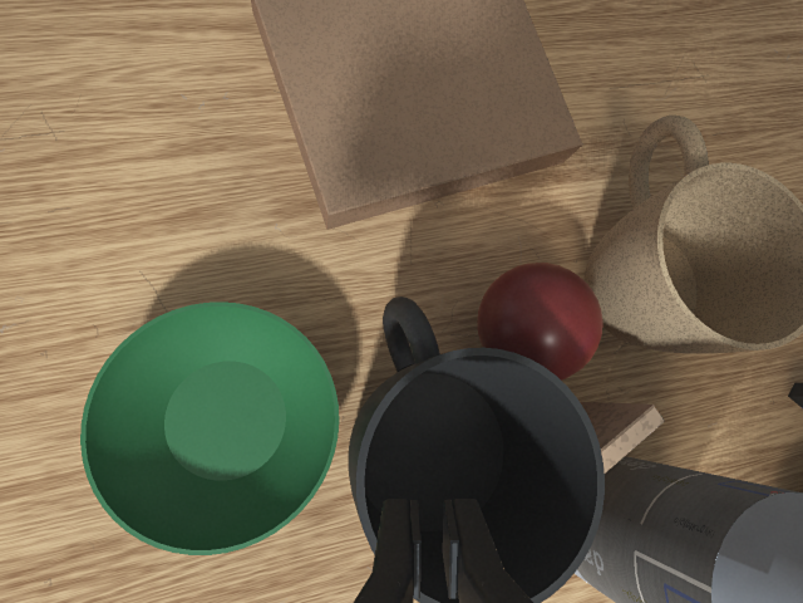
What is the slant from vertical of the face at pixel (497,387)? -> 4°
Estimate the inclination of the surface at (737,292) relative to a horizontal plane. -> 83°
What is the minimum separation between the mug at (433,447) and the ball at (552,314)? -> 0.6 cm
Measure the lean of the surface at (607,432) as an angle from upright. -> 0°
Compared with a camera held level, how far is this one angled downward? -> 76°
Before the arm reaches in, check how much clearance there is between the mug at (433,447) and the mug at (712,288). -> 6.5 cm
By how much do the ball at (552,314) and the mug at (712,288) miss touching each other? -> 1.2 cm
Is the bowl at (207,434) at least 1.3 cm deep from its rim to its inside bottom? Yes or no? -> yes
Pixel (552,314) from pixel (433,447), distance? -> 8.8 cm
